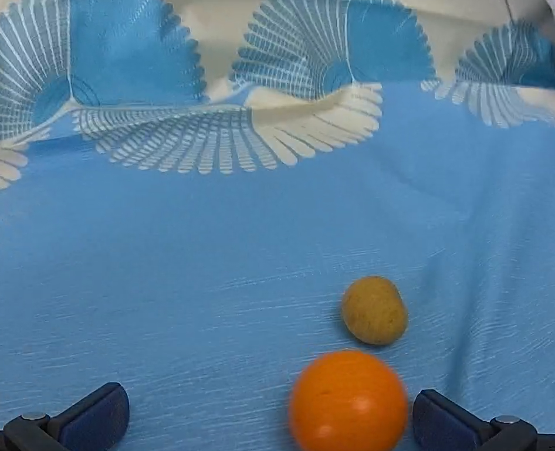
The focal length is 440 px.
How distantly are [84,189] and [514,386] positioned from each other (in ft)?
0.876

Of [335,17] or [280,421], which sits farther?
[335,17]

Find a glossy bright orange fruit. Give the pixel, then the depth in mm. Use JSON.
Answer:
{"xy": [347, 407], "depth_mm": 112}

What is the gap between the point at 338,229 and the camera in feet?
0.754

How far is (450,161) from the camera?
0.293 meters

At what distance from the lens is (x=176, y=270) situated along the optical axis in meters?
0.202

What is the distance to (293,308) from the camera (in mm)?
180

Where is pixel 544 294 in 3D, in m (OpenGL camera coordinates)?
(0.127, -0.029, -0.179)

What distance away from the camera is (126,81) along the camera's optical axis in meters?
0.371

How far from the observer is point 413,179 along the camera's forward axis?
0.275 metres

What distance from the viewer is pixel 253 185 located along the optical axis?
0.884 feet

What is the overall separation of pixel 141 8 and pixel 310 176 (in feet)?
0.752

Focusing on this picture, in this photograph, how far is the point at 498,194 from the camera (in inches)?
10.04

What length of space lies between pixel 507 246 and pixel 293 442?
0.511ft

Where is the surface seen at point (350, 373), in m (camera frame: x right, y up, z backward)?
(0.021, -0.042, -0.120)

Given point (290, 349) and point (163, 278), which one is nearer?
point (290, 349)

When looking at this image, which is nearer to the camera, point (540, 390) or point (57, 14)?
point (540, 390)

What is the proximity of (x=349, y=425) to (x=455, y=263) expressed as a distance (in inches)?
4.68
